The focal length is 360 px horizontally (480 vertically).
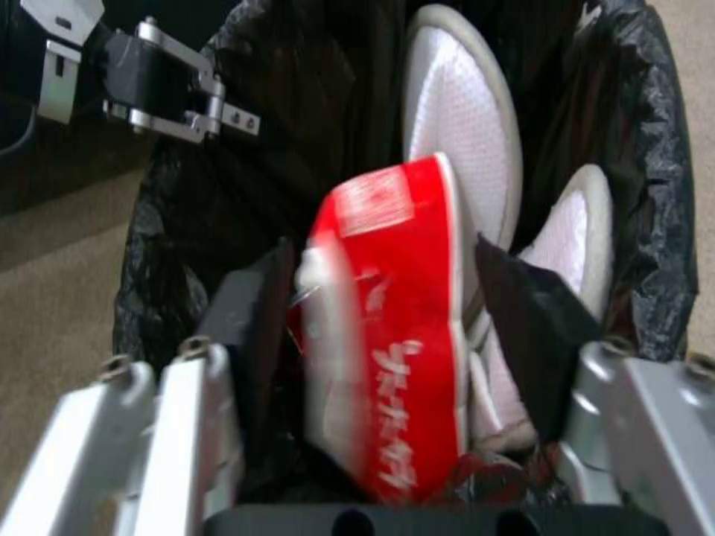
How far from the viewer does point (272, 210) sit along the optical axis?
28.0 cm

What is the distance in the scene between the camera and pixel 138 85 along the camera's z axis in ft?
0.584

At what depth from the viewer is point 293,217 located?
0.951ft

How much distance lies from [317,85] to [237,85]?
0.054m

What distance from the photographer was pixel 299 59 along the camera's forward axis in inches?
9.68

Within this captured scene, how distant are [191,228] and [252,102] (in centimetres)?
7.6

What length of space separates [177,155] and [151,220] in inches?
1.34

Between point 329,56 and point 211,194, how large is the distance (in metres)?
0.108

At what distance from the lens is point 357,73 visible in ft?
0.820

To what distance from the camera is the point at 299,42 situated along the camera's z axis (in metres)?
0.241

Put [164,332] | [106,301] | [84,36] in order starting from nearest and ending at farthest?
[84,36] < [164,332] < [106,301]

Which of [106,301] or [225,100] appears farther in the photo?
[106,301]

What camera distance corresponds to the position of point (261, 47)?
0.770ft

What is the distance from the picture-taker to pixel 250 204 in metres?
0.270

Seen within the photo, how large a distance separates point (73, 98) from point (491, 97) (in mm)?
210

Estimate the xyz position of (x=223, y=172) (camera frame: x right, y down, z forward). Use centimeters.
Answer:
(-9.4, -5.1, 25.2)

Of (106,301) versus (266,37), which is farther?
(106,301)

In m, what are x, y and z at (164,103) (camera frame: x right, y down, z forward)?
(-0.102, -0.066, 0.190)

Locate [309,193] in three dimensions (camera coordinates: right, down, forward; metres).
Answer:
(-0.038, -0.045, 0.286)

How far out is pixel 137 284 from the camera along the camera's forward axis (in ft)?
0.683

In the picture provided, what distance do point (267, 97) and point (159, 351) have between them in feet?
0.461

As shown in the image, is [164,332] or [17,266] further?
[17,266]

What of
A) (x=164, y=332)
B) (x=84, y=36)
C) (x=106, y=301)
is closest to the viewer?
(x=84, y=36)
